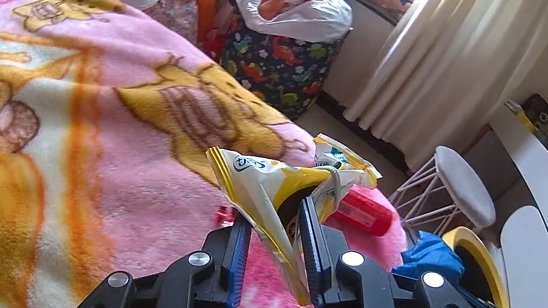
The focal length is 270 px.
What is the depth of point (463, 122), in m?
1.073
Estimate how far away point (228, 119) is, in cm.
28.4
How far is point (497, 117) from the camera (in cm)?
99.8
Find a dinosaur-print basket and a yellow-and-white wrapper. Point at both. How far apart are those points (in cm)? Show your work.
Dinosaur-print basket: at (285, 71), depth ≈ 108.4 cm
Yellow-and-white wrapper: at (256, 184), depth ≈ 10.8 cm
Offset across the image ≈ 33.6 cm
Depth offset = 108.4 - 10.8 = 97.6 cm
Distance = √(offset across the image² + depth offset²) = √(33.6² + 97.6²) = 103.2 cm
